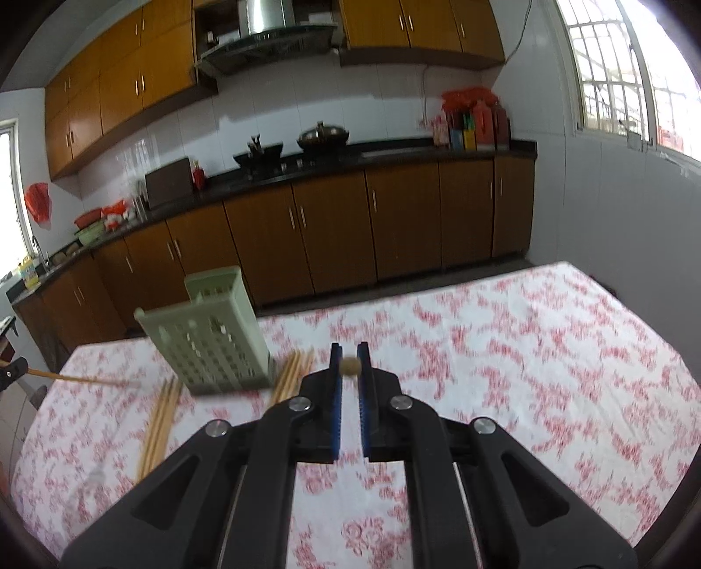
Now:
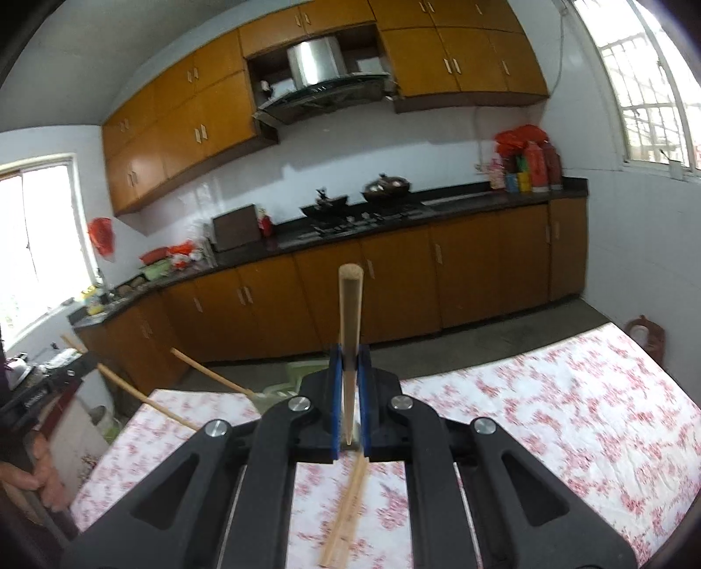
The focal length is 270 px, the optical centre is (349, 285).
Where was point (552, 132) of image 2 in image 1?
[504, 96]
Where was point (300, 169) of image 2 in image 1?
[237, 120]
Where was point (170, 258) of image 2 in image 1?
[104, 220]
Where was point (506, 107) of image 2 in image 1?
[458, 69]
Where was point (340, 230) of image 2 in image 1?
[272, 176]
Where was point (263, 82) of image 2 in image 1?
[209, 33]
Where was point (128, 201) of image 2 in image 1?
[65, 162]
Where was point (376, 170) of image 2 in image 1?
[314, 120]
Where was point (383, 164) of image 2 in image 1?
[323, 116]
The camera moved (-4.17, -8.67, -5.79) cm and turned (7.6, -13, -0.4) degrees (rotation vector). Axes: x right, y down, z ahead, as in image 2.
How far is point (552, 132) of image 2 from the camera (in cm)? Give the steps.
Match in image 1: (504, 96)
Lens distortion: too large to triangulate
Depth ~ 129.9 cm
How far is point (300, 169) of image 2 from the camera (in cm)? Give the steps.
Match in image 1: (237, 120)
Lens distortion: too large to triangulate
Depth ~ 184.9 cm
